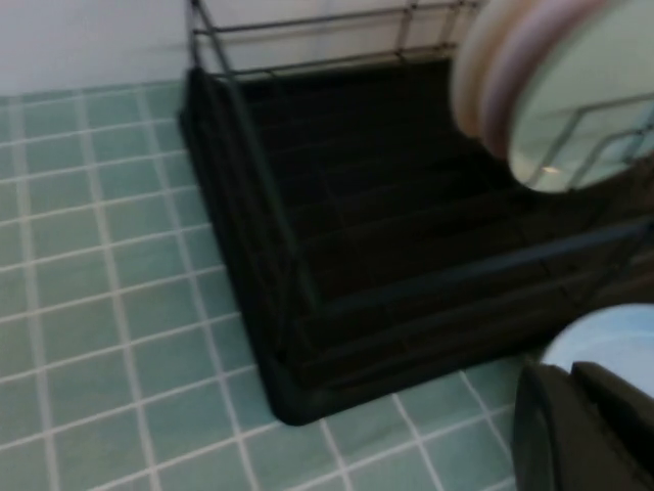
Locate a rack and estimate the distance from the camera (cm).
(387,236), 47 cm
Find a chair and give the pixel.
Chair not visible.
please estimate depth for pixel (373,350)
Approximately 39 cm.
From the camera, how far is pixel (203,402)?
Approximately 37 cm.
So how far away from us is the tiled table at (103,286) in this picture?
Approximately 42 cm.
